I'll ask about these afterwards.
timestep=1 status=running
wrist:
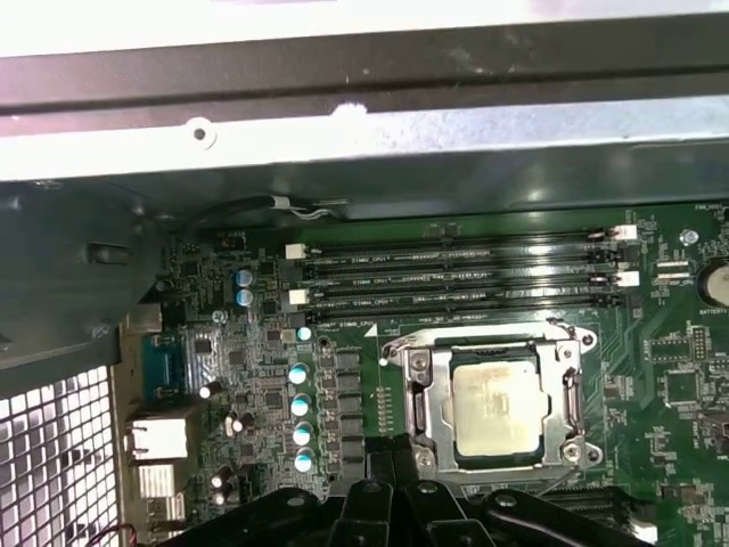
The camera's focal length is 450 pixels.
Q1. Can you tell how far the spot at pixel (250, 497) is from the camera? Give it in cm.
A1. 21.4

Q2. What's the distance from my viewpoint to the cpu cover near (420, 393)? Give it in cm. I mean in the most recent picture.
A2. 21.2

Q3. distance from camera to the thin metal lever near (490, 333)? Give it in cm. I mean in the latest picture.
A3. 21.4

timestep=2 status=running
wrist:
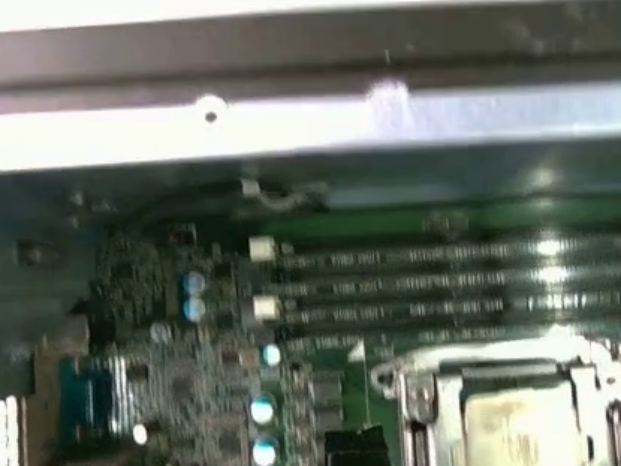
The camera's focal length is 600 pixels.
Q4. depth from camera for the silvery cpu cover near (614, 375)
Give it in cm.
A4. 21.3

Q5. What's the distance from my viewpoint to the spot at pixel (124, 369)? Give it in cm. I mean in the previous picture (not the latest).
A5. 19.1

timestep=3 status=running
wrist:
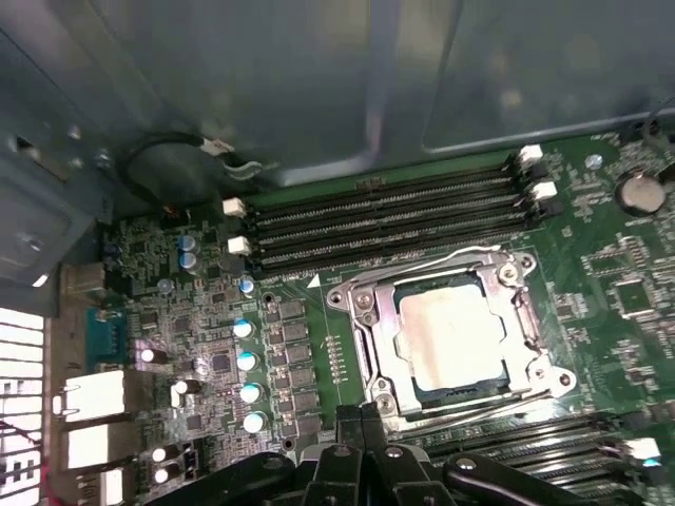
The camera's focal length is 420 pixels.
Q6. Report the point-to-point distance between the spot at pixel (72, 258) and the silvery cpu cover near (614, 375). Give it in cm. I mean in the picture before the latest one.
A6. 18.8

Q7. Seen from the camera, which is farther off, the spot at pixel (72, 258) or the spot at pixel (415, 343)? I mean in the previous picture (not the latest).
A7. spot at pixel (415, 343)

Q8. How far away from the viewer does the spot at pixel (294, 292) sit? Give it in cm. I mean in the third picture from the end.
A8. 20.0

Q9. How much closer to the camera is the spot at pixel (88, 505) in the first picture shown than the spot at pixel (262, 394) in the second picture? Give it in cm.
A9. 5.5

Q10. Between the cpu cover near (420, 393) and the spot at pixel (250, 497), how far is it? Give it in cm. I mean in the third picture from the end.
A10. 9.5

